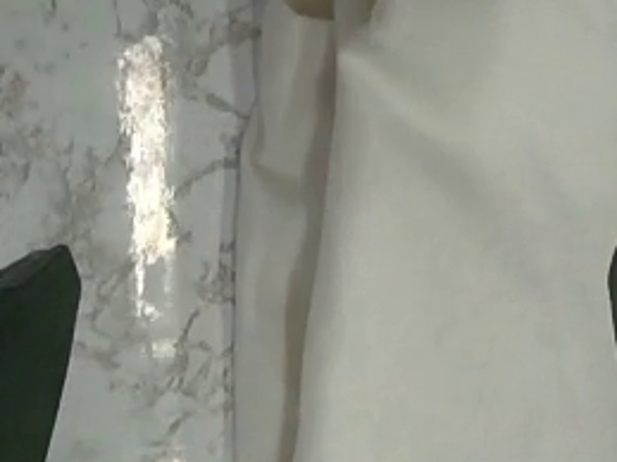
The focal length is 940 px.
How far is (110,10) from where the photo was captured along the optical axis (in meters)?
0.202

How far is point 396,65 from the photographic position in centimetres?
20.3

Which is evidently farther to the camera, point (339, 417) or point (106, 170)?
point (339, 417)

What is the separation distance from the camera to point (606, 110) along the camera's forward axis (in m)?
0.244

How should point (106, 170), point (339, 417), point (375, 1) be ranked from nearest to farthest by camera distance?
point (375, 1) → point (106, 170) → point (339, 417)

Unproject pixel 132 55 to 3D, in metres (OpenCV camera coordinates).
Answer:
(-0.039, -0.039, 0.209)

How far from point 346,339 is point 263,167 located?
0.046 meters

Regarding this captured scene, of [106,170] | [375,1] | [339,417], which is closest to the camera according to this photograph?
[375,1]

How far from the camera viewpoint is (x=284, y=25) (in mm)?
208

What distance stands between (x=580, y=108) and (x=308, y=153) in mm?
73

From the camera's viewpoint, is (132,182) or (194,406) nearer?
(132,182)

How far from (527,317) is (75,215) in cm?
12.3

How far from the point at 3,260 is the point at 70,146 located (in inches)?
1.19

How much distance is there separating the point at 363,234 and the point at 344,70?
1.58 inches

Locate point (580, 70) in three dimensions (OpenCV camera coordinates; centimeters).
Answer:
(6.8, -4.0, 22.9)

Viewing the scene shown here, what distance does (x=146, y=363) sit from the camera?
24.4cm

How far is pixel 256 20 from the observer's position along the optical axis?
219 mm

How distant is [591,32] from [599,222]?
0.065 m

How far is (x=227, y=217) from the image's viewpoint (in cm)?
23.7

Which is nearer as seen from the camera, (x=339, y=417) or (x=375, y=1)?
(x=375, y=1)

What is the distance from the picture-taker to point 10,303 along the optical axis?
0.124 metres

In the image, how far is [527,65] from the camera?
0.721 feet

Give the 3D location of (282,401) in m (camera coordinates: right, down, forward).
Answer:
(-0.007, 0.045, 0.256)
